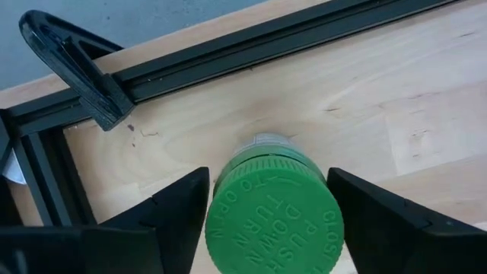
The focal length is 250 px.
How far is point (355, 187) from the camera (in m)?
0.084
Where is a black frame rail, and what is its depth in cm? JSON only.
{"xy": [337, 18], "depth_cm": 15.0}
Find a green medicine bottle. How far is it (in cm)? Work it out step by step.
Location: (275, 227)
Edge pixels: (211, 203), (336, 203)
Apparent size = 336 - 211 = 125 px
Actual size: about 3.8 cm
Distance from the camera = focal length * actual size / apparent size = 250 * 3.8 / 125 = 7.6 cm
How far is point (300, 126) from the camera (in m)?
0.166
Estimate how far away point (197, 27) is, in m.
0.165
